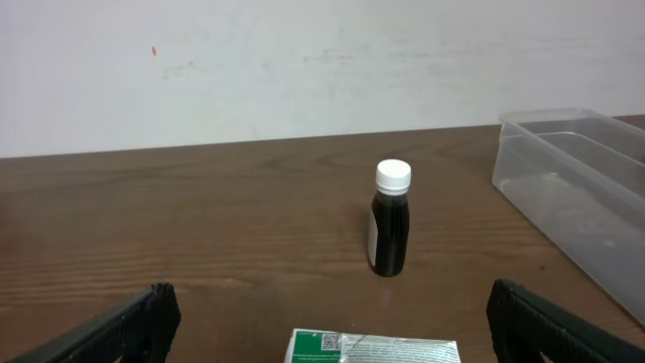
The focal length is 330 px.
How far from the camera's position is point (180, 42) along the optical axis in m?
0.513

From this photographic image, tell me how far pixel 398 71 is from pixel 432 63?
0.062 m

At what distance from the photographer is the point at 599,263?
0.978 feet

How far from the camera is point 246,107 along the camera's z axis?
22.68 inches

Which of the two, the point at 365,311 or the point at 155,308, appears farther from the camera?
the point at 365,311

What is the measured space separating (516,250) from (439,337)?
148mm

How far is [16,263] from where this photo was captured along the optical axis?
1.152 feet

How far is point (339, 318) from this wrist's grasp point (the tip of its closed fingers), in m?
0.207

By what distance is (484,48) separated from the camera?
569 mm

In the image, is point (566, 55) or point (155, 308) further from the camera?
point (566, 55)

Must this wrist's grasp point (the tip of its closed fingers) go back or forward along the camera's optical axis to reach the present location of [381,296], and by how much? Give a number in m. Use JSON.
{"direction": "forward", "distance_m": 0.206}

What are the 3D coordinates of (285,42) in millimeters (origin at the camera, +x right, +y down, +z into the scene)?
(-64, -226, 530)

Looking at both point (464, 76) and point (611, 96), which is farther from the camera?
point (611, 96)

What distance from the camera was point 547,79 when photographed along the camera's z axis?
0.610m

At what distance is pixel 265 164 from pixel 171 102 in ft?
0.662

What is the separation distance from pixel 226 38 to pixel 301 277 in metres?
0.399

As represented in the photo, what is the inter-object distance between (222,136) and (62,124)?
26.7cm

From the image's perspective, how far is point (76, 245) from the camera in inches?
14.74

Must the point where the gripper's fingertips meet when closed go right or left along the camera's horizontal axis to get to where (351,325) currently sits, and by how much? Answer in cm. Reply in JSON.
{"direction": "right", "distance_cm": 2.3}

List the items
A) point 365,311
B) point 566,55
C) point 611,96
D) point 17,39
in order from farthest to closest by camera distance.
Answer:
1. point 611,96
2. point 566,55
3. point 17,39
4. point 365,311

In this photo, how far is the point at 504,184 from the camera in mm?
430

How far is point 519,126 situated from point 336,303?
29.5 cm

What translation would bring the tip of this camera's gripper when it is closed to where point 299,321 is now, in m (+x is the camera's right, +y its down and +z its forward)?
(-0.021, 0.086, 0.186)

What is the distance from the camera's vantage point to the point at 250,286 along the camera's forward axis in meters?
0.316

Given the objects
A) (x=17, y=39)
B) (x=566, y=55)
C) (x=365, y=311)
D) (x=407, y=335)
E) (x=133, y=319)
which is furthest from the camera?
(x=566, y=55)

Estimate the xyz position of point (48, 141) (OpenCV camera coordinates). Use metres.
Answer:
(-0.486, -0.071, 0.570)

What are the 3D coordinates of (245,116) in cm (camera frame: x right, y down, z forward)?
(-14.2, -11.7, 58.4)
